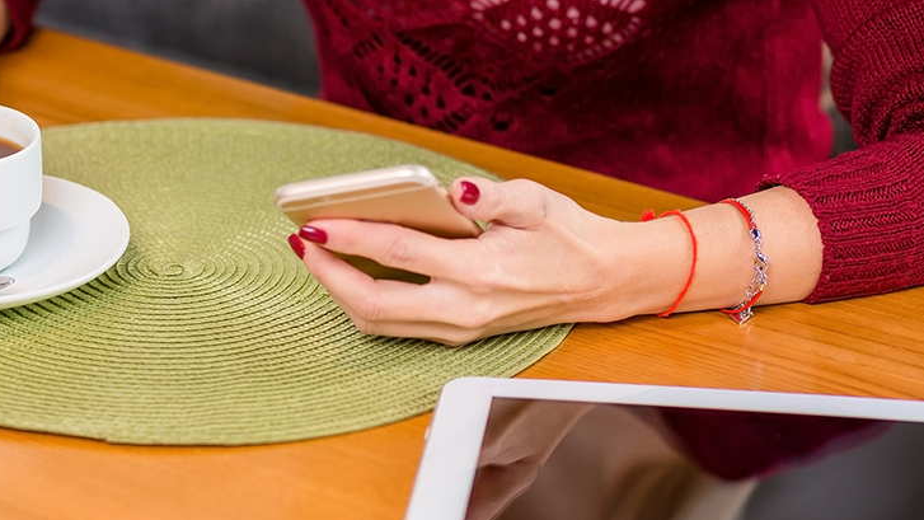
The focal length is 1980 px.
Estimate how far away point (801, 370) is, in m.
0.88
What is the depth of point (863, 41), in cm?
97.4
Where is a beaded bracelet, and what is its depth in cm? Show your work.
Location: (758, 267)
Edge pixels: (750, 209), (750, 319)
Span in pixels = 319 − 209 = 110 px
Actual span ≈ 5.1 cm
Depth = focal length × actual span ÷ span in pixels = 1980 × 5.1 ÷ 110 = 91.8 cm
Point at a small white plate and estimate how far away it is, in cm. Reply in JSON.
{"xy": [37, 273], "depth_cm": 91.7}
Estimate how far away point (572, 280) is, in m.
0.89
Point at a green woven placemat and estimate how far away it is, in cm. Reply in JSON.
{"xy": [168, 307], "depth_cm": 91.0}
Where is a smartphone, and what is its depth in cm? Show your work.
Location: (378, 205)
Edge pixels: (273, 195), (481, 229)
Span in pixels = √((481 − 273)² + (229 − 195)²) = 211 px
Actual span ≈ 8.9 cm
Depth = focal length × actual span ÷ span in pixels = 1980 × 8.9 ÷ 211 = 83.5 cm
